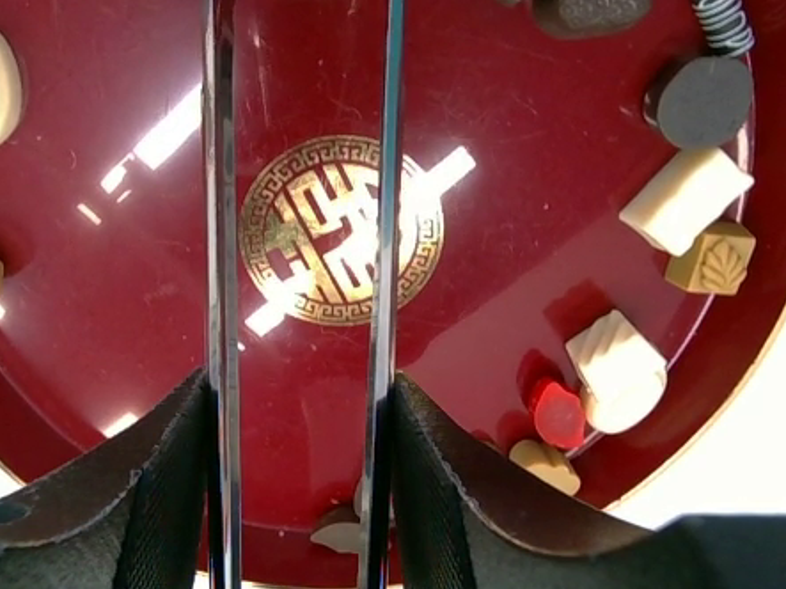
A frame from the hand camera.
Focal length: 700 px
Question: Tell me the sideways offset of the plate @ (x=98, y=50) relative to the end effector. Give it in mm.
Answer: Left: 63 mm.

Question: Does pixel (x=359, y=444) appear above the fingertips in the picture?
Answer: No.

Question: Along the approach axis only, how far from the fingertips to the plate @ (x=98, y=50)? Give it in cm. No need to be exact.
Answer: 11 cm.

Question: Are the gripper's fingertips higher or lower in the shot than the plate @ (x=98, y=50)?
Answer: Lower.

